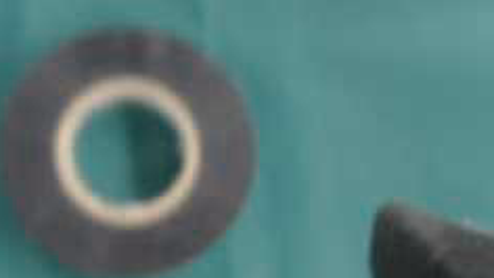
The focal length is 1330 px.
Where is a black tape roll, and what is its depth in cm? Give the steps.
Location: (105, 70)
Endpoints: (8, 191), (246, 111)
Size in pixels = sqrt((246 - 8)^2 + (191 - 111)^2) = 251 px
Physical size: about 6.6 cm
Depth = focal length * physical size / size in pixels = 1330 * 6.6 / 251 = 35.0 cm
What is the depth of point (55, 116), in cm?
35.2
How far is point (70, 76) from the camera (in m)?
0.353
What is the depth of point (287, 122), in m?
0.368
